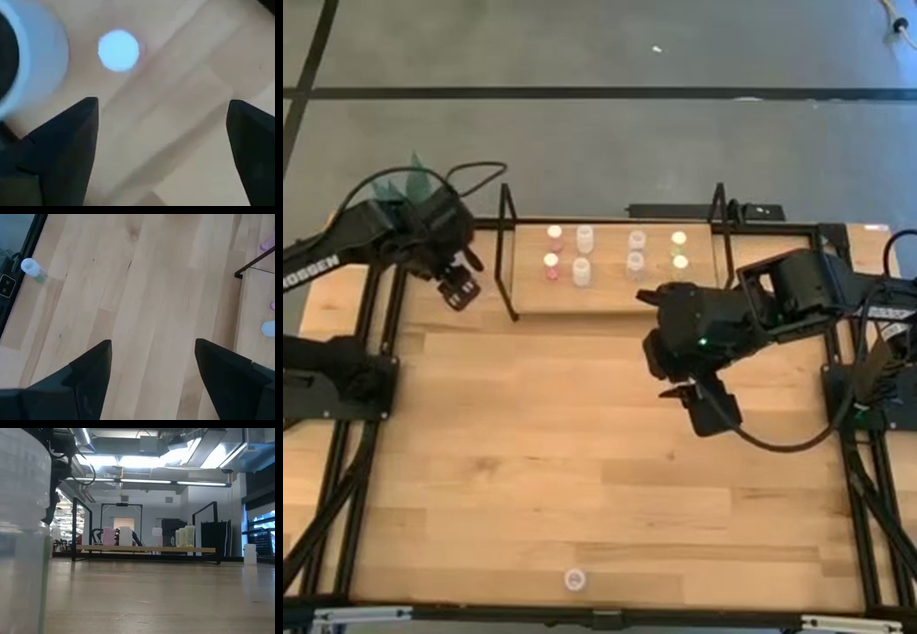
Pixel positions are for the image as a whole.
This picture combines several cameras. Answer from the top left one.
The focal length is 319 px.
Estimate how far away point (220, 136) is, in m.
0.263
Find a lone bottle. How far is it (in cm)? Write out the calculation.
Position in the image: (117, 48)
Opposite edges: (97, 50), (140, 50)
Size in pixels = 140 - 97 = 43 px
Physical size ≈ 2.8 cm
Depth = focal length × physical size / size in pixels = 319 × 2.8 / 43 = 20.8 cm
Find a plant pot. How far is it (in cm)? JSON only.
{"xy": [19, 56], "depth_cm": 20.7}
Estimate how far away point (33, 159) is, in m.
0.064
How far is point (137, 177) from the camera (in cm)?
27.6
